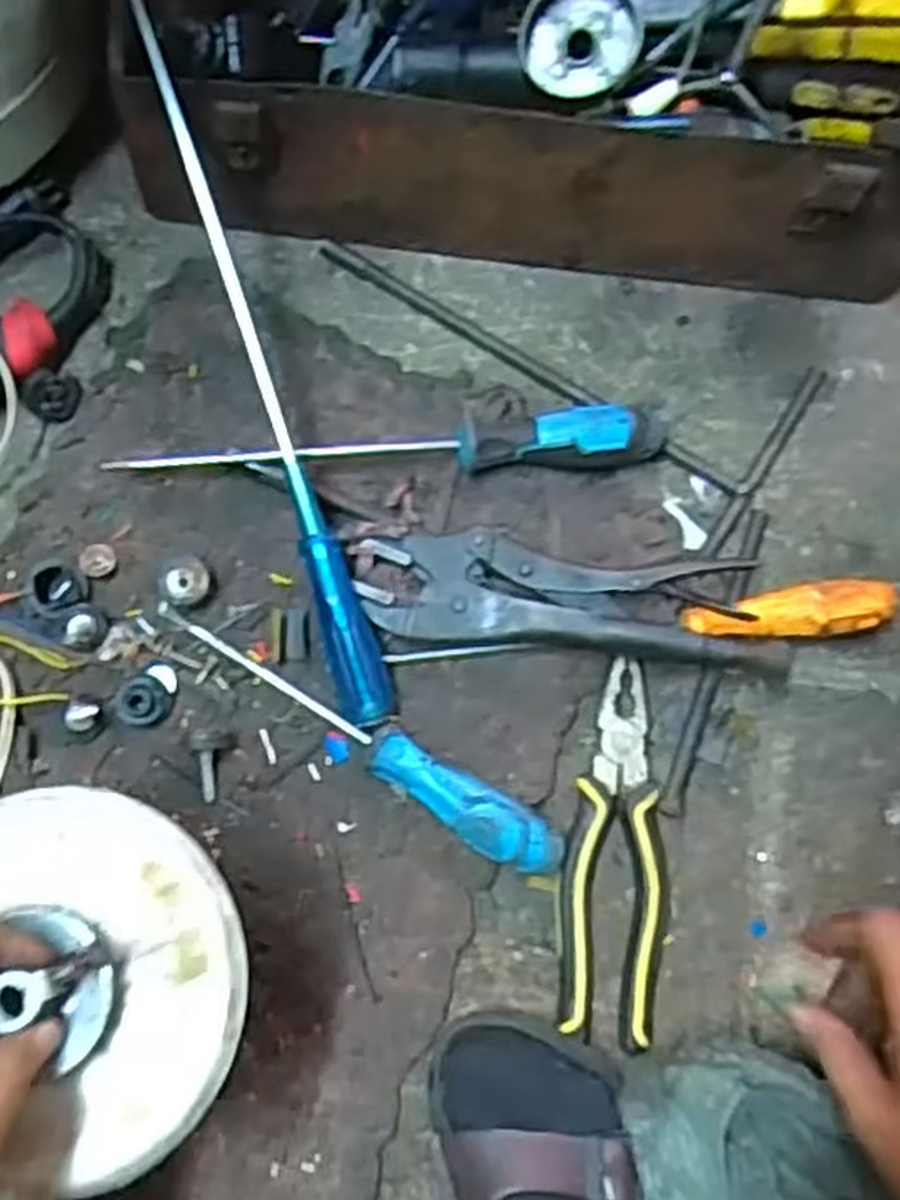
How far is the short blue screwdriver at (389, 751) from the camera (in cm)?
55.0
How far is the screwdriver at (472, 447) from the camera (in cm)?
57.8
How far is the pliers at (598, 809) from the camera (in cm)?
54.4
